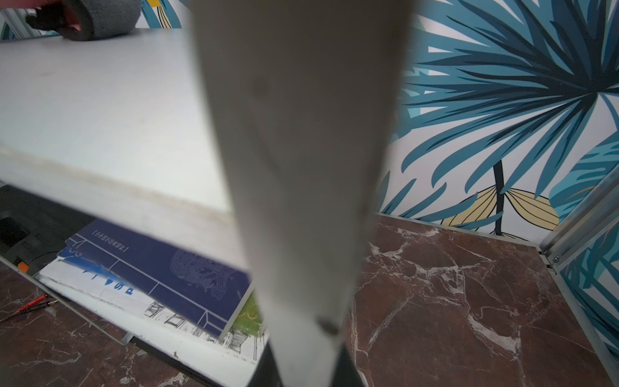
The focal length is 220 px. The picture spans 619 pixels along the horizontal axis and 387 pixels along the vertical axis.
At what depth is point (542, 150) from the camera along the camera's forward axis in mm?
371

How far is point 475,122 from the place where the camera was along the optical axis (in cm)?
37.7

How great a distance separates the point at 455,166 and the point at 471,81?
0.484ft

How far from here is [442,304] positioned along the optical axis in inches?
14.18

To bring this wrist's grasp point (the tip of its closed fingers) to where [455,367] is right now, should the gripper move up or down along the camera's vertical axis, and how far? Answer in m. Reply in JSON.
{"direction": "down", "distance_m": 0.178}

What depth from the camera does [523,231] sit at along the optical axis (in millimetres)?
464

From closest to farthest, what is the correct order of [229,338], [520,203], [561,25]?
1. [229,338]
2. [561,25]
3. [520,203]

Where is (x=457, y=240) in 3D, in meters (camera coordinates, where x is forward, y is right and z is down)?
(0.453, 0.321, 0.097)

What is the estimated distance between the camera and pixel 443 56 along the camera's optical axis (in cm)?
33.9

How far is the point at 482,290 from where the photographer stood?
37.6 centimetres

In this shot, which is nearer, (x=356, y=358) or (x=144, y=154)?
(x=144, y=154)

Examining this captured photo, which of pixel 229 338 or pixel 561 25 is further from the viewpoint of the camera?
pixel 561 25

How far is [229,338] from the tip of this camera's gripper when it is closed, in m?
0.09

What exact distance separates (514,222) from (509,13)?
37.0cm

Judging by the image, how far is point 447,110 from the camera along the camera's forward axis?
38.0cm

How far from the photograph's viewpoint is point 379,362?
6.5cm

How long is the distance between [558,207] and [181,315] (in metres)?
0.64

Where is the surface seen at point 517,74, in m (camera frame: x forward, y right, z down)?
(0.327, 0.321, -0.162)

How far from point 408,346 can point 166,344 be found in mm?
316

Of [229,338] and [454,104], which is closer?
[229,338]

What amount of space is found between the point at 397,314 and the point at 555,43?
1.396ft

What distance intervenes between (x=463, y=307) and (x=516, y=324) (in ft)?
0.24

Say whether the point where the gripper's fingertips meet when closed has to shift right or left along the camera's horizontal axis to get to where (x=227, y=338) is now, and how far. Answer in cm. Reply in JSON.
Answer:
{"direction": "left", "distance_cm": 5.6}

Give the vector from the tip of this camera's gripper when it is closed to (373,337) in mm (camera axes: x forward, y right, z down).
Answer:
(-24, 22, -6)

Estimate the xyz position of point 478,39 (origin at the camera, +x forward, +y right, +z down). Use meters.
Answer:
(0.318, 0.256, -0.205)

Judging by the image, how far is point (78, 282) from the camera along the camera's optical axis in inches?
7.72

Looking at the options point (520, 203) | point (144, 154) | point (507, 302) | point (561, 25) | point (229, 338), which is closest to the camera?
point (144, 154)
